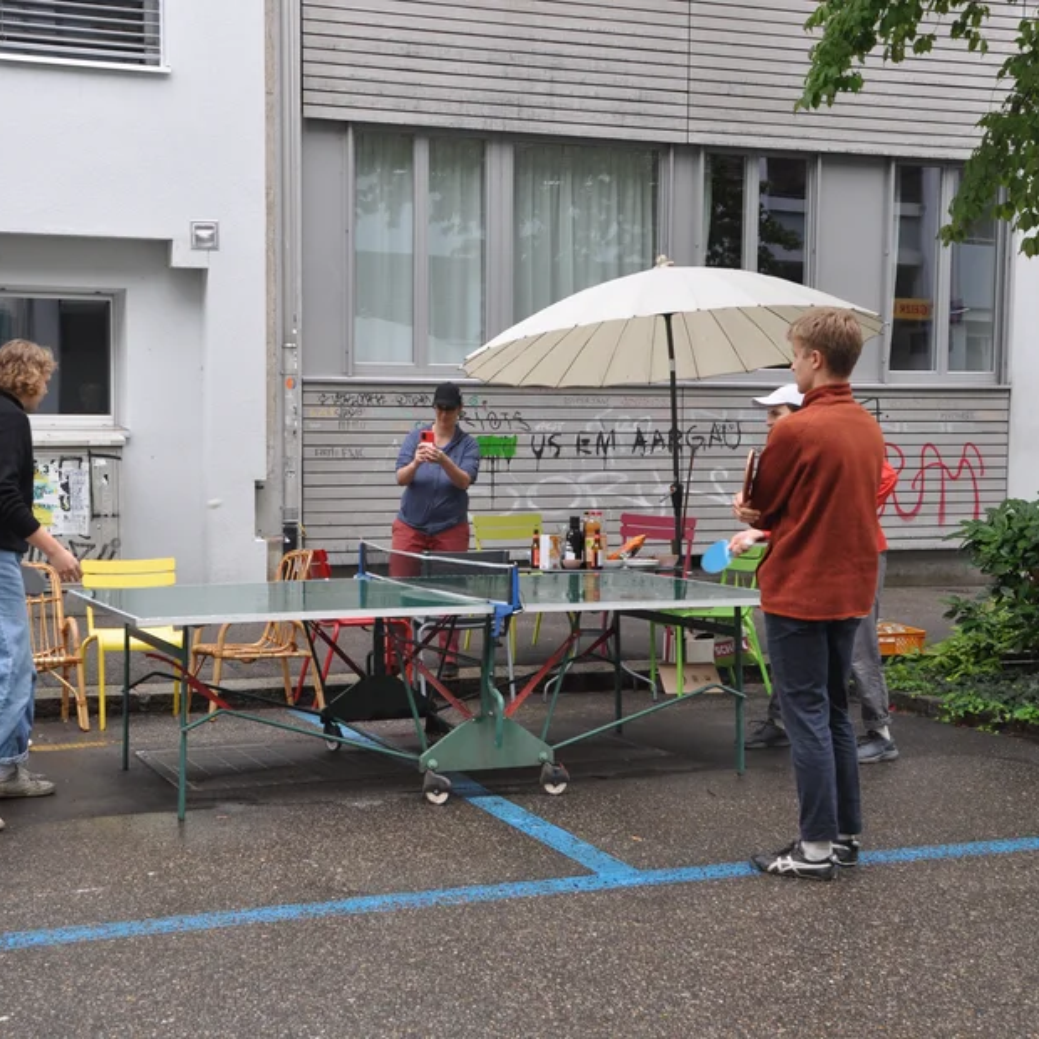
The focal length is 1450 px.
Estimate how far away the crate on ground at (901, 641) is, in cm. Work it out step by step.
Edges: (877, 637), (926, 637)
Real span ≈ 32.3 cm
Apparent span = 926 - 877 = 49 px
Depth = focal length * real span / apparent span = 1450 * 32.3 / 49 = 955.8 cm
